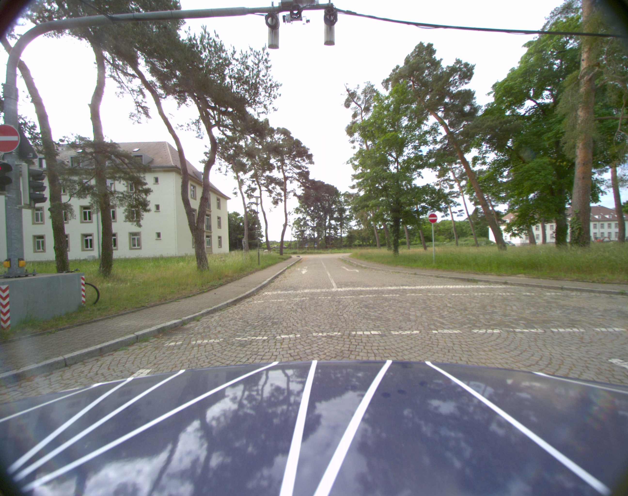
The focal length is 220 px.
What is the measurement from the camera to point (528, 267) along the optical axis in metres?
9.42

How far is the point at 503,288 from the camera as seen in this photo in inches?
340

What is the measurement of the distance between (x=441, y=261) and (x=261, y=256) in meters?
14.7

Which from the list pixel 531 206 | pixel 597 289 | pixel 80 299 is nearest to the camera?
pixel 80 299

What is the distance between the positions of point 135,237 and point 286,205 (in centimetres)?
1976

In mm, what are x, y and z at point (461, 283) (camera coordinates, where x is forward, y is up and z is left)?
(9877, -1466, -6553)

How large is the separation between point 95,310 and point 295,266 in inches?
609

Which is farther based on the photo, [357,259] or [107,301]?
[357,259]

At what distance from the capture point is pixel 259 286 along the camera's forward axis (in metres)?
9.80

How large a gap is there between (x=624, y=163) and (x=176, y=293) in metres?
17.1

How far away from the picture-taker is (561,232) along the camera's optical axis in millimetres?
16980

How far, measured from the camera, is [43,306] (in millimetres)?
4628

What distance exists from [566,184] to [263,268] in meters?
22.0

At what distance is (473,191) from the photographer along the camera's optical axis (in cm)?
1967

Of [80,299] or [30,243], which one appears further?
[30,243]

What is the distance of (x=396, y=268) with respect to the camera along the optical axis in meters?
15.3

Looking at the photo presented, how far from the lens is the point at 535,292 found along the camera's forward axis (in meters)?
7.76

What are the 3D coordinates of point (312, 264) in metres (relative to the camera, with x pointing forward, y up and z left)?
(22.09, -1.41, 0.28)

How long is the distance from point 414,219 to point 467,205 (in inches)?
1397

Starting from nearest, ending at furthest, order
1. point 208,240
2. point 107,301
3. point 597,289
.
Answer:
point 107,301 → point 597,289 → point 208,240

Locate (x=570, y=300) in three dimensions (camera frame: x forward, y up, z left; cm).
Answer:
(661, -150, -767)

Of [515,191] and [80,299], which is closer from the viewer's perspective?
[80,299]

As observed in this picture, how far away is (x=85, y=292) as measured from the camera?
5.71m
